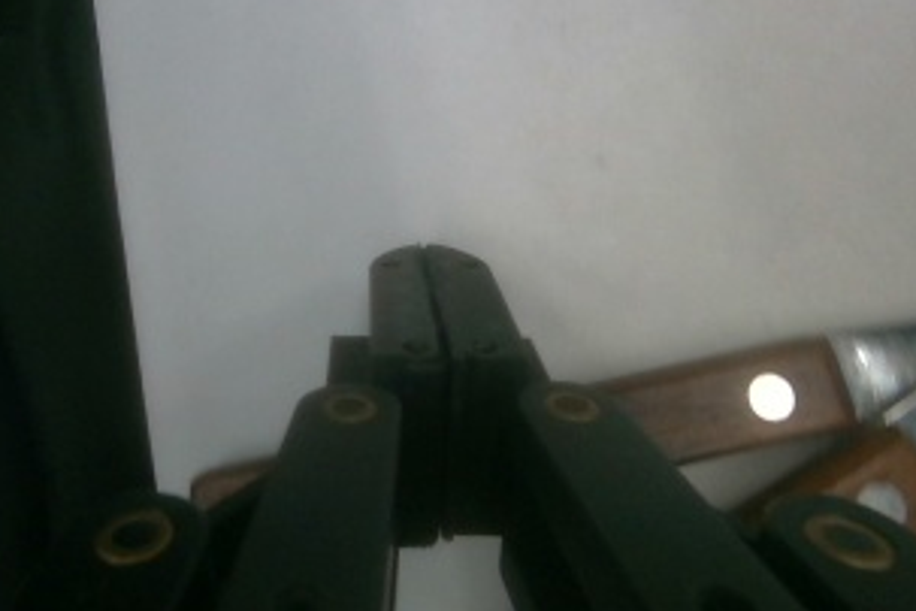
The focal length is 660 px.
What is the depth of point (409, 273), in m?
0.090
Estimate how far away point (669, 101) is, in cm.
11.0
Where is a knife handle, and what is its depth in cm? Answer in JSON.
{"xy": [687, 403], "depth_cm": 9.9}
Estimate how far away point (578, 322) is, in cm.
10.7
